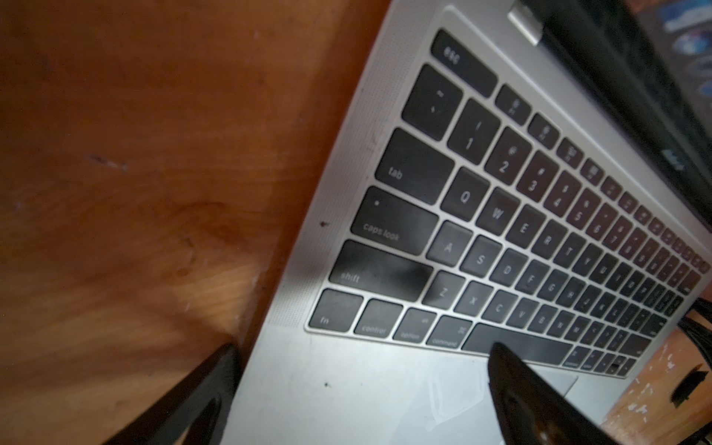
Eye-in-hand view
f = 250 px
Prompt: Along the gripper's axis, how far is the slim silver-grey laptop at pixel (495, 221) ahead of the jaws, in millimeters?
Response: Something like 29 mm.

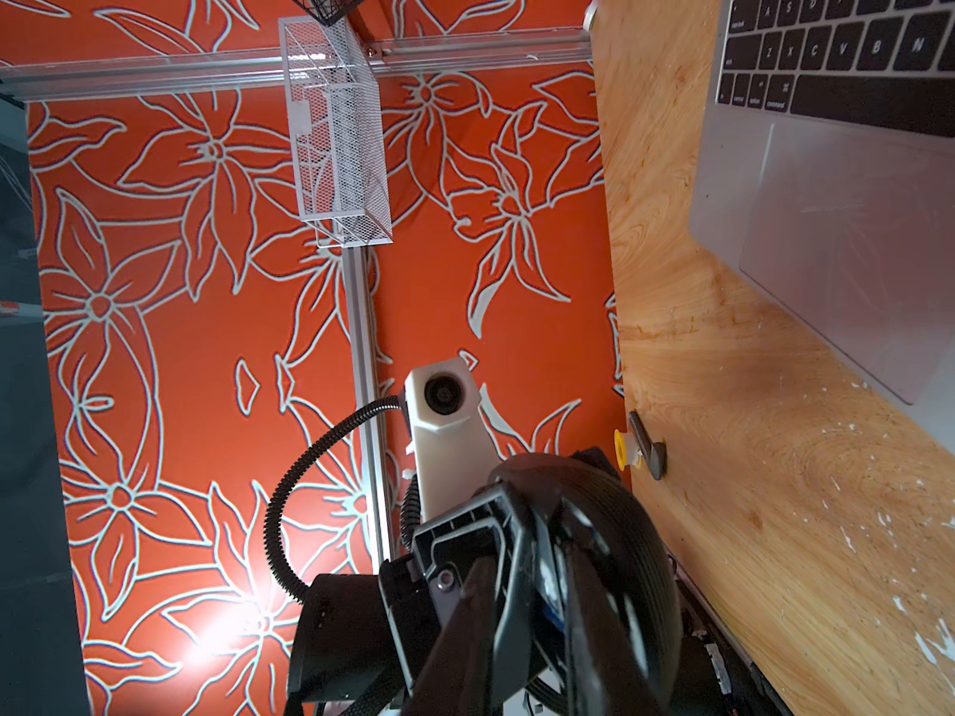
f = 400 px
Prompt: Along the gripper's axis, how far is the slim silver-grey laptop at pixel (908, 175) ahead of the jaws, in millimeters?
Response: Something like 108 mm.

